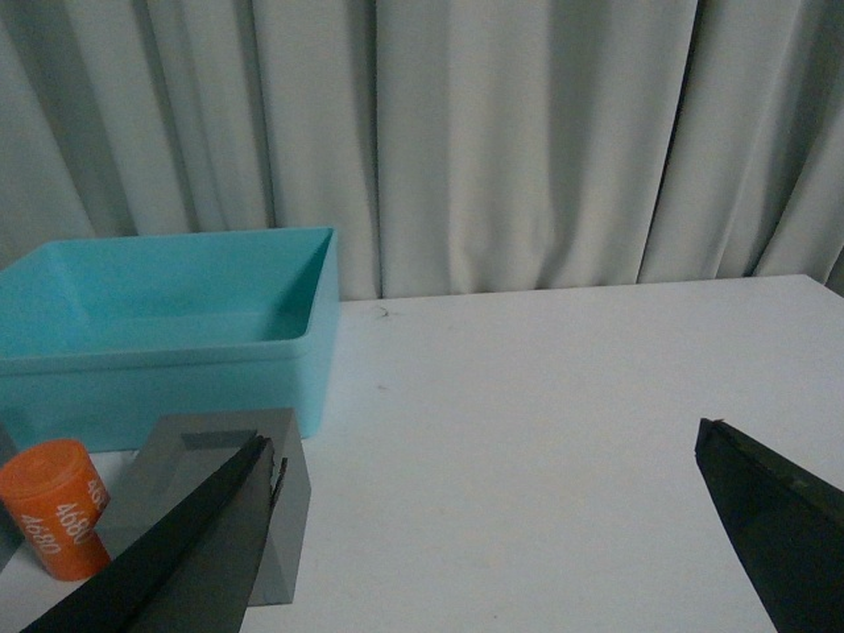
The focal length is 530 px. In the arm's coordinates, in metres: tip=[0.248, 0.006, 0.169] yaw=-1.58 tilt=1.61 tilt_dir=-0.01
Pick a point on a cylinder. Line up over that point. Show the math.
Cylinder: pixel (57, 507)
Where the gripper would land: below the picture
Error right in the picture: about -0.229 m
Error up in the picture: about 0.142 m
Picture right, in the arm's axes = (cos(yaw), sin(yaw)) = (cos(-1.58), sin(-1.58)) = (-0.009, -1.000)
Picture up, in the arm's axes = (-sin(yaw), cos(yaw)) = (1.000, -0.009)
Move = error right * picture right + error up * picture up = -0.229 * (-0.009, -1.000) + 0.142 * (1.000, -0.009) = (0.144, 0.228) m
New position = tip + move = (0.248, 0.006) + (0.144, 0.228) = (0.392, 0.234) m
Distance to move = sqrt(0.144^2 + 0.228^2) = 0.270 m
Lined up before moving (within 0.02 m)? 0.270 >= 0.02, so no
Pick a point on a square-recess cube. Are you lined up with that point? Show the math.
Square-recess cube: pixel (286, 525)
Where the gripper would land: below the picture
Error right in the picture: about -0.097 m
Error up in the picture: about 0.148 m
Picture right, in the arm's axes = (cos(yaw), sin(yaw)) = (cos(-1.58), sin(-1.58)) = (-0.009, -1.000)
Picture up, in the arm's axes = (-sin(yaw), cos(yaw)) = (1.000, -0.009)
Move = error right * picture right + error up * picture up = -0.097 * (-0.009, -1.000) + 0.148 * (1.000, -0.009) = (0.149, 0.096) m
New position = tip + move = (0.248, 0.006) + (0.149, 0.096) = (0.397, 0.102) m
Distance to move = sqrt(0.149^2 + 0.096^2) = 0.177 m
Lined up (within 0.02 m)? 0.177 >= 0.02, so no
